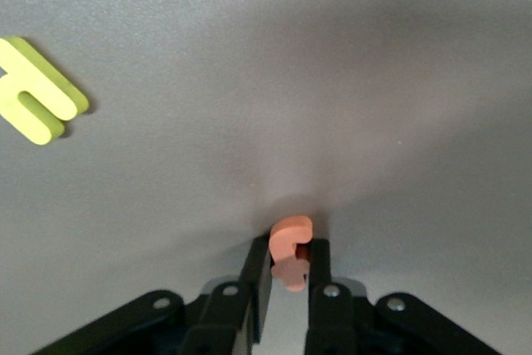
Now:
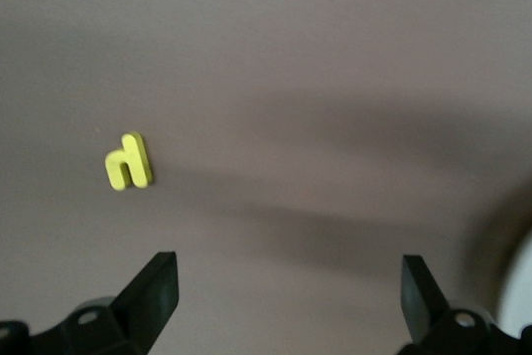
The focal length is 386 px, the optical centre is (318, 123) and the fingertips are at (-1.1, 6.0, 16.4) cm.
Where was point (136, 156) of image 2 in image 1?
[37, 76]
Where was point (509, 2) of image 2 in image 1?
out of view
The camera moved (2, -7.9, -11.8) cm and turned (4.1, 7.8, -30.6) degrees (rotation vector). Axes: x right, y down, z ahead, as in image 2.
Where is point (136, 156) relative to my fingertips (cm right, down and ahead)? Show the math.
In image 1: (37, 76)
Lens distortion: small
Corrected for the turn = (37, 76) rotated by (-4.1, -7.8, 30.6) degrees = (22, -63)
Shift in y = -63 - 156 = -219 px
Pixels from centre = -63 - 123 = -186 px
Depth = (focal length * move down - pixels from centre * move ahead) / shift = (386 * (-7.9) - (-186) * (-11.8)) / (-219) = (-3049.4 - 2194.8) / (-219) = -5244.2 / (-219) = 23.9 cm
Right of the camera = (x - centre x) * depth / focal length = (136 - 318) * 23.9 / 386 = -11.3 cm
Down from the camera = (y - centre y) * depth / focal length = (156 - 123) * 23.9 / 386 = 2.0 cm
Offset = (right, down, depth) - fingertips = (-11.3, 2.0, 23.9) - (-1.1, 6.0, 16.4) = (-10.2, -4.0, 7.5) cm
Would the fingertips close on that exact spot? no
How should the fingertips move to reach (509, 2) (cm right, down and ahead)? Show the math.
In image 1: out of view, so can't triangulate
Depth by eye: about 21.0 cm
Right of the camera: about 10.6 cm
Down from the camera: about -6.7 cm
Offset = (right, down, depth) - fingertips = (10.6, -6.7, 21.0) - (-1.1, 6.0, 16.4) = (11.7, -12.7, 4.6) cm
Would the fingertips close on that exact spot? no
